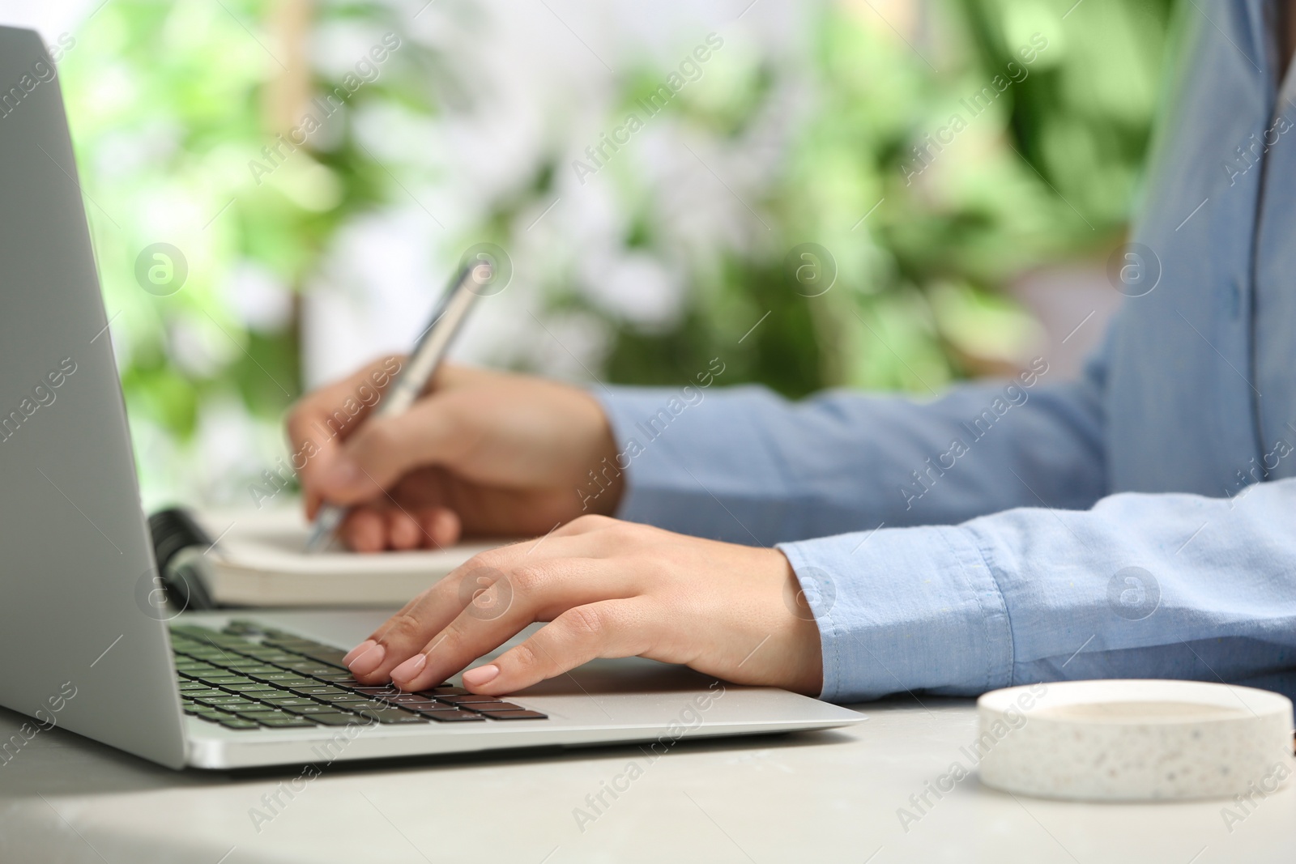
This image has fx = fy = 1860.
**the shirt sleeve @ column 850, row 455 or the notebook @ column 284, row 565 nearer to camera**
The notebook, it seems.

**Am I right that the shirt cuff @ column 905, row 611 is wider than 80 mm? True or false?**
False

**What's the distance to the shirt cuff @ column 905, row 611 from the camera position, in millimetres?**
Looks like 596 mm.

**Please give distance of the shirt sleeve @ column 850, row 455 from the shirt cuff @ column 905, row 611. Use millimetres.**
It comes to 340 mm.

